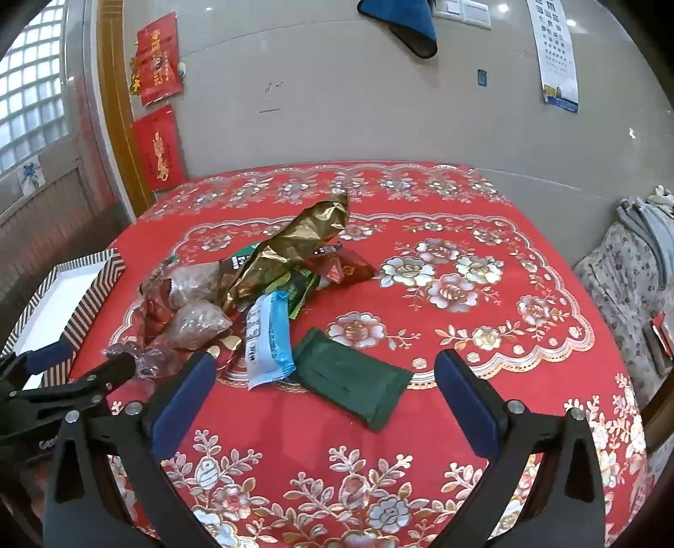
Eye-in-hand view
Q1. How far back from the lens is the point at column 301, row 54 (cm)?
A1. About 45.3 centimeters.

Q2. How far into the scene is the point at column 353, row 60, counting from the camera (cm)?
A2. The depth is 45.7 centimeters.

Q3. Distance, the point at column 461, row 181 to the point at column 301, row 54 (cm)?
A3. It's about 48.6 centimeters.

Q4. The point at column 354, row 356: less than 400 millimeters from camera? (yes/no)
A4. Yes.

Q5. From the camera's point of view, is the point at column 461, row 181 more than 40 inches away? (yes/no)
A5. No.

